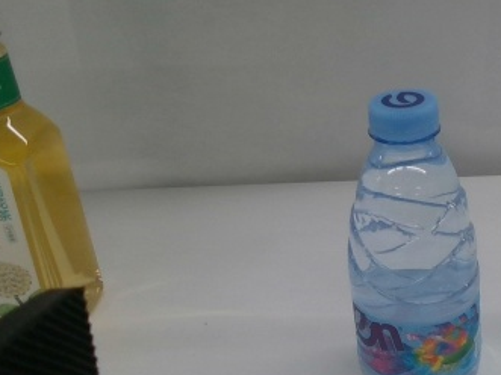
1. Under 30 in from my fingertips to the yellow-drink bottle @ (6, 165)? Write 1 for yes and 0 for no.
1
